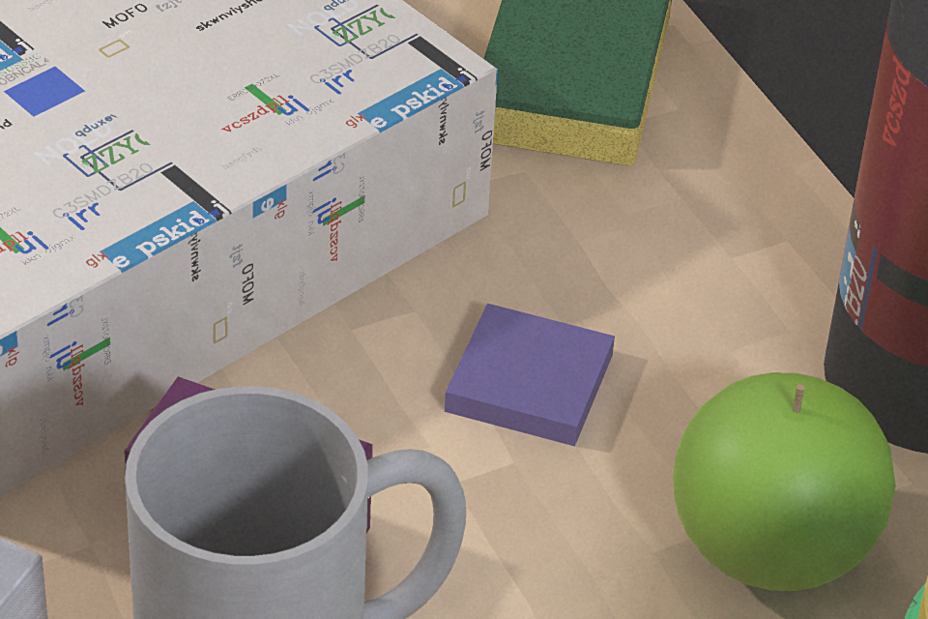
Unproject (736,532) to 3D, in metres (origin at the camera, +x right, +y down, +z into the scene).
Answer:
(0.085, 0.069, 0.874)

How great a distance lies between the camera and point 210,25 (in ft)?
3.266

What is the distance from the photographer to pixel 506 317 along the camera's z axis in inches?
38.68

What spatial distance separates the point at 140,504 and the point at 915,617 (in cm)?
21.5

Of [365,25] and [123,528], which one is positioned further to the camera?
[365,25]

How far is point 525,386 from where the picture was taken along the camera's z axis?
0.959m

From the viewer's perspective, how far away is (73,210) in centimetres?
92.3

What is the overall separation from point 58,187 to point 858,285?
0.267m

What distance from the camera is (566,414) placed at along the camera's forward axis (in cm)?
95.0

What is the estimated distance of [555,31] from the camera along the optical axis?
1075 mm

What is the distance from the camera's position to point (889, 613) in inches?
35.65

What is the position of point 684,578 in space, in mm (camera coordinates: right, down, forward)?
(72, 87, 912)

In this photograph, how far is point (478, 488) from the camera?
0.937m

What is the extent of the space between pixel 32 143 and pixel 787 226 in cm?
28.1

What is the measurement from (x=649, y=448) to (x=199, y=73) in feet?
0.665

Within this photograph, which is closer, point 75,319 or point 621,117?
point 75,319

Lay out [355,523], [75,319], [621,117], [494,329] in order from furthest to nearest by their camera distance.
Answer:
[621,117]
[494,329]
[75,319]
[355,523]

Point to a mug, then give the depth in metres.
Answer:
(271,502), 0.845 metres
